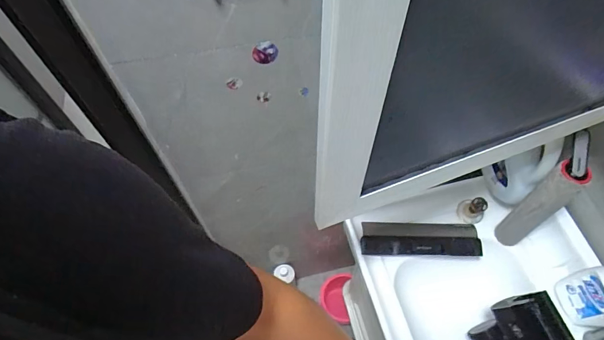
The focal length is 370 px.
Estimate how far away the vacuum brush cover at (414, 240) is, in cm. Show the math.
Edge pixels: (360, 238), (481, 241)
True size ~ 26.8 cm
Size in pixels = sqrt((481 - 360)**2 + (241 - 238)**2) = 121 px
Distance from the camera = focal length * true size / size in pixels = 370 * 26.8 / 121 = 82.0 cm
